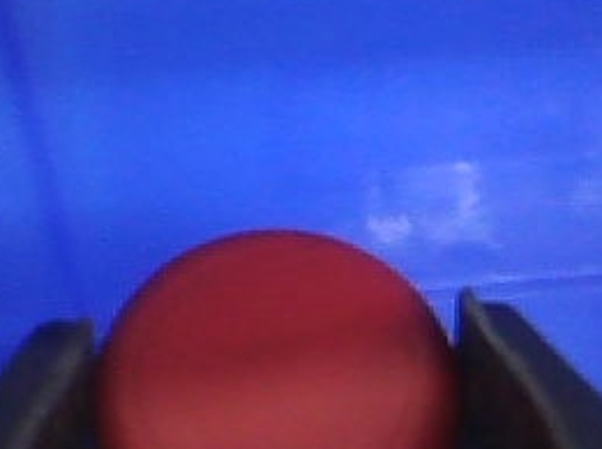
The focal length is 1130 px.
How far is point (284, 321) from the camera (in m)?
0.109
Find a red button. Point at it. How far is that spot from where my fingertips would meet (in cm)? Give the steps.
Where the fingertips would meet: at (275, 397), depth ≈ 11.7 cm
Red button: at (277, 397), depth ≈ 10.4 cm
Forward = object depth - fingertip depth = 10.4 - 11.7 = -1.3 cm
Right of the fingertips ≈ 0.0 cm
Down from the fingertips ≈ -0.4 cm
Distance = √(forward² + right² + down²) = √((-1.3)² + 0.0² + (-0.4)²) = 1.4 cm
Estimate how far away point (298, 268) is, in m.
0.113
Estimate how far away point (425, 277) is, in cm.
22.8
